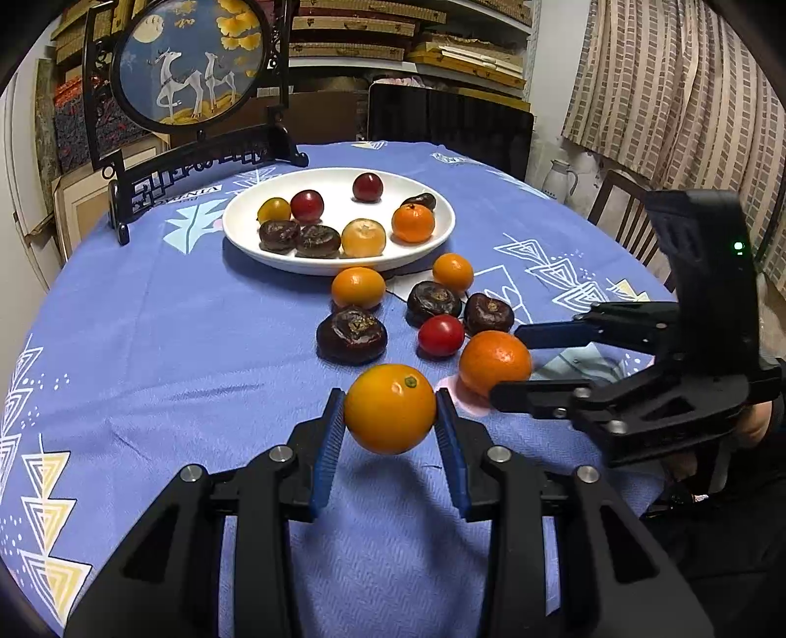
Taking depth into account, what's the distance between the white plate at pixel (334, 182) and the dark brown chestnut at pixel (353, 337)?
30.2 cm
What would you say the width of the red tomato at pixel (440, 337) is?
3.1 cm
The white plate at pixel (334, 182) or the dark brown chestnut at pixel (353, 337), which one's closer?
The dark brown chestnut
